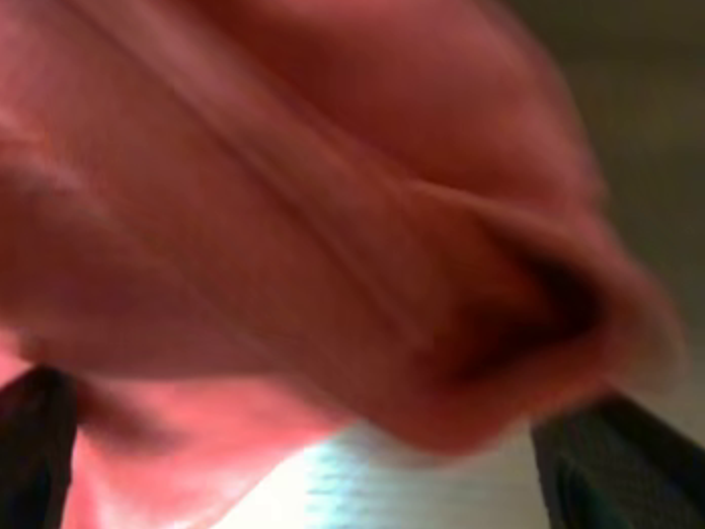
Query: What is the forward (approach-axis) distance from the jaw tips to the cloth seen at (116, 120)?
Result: Looks like 2.7 cm.
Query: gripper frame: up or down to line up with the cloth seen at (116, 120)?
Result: Shift up.
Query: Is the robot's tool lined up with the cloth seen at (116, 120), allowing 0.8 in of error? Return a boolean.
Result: False
